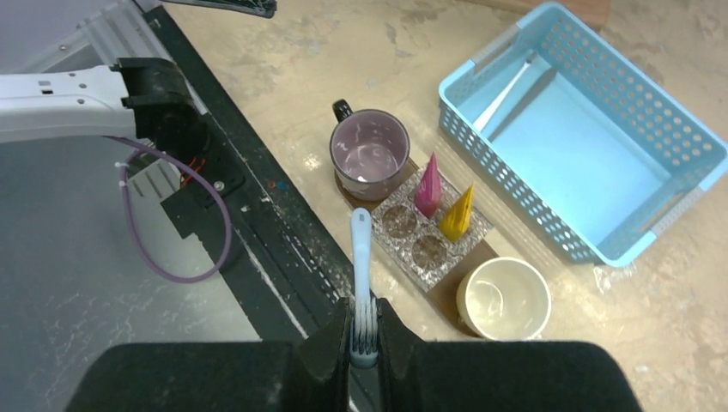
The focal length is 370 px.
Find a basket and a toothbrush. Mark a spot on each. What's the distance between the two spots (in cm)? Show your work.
Basket: pixel (605, 159), depth ~ 51.2 cm
Toothbrush: pixel (483, 118), depth ~ 53.2 cm
Offset across the image ~ 17.5 cm
Depth offset = 53.2 - 51.2 = 2.0 cm
Distance = sqrt(offset across the image**2 + depth offset**2) = sqrt(17.5**2 + 2.0**2) = 17.6 cm
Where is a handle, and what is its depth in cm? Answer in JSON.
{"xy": [342, 109], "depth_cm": 43.6}
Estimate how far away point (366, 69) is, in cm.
56.5
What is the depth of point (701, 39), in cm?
55.3
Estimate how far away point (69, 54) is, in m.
0.590
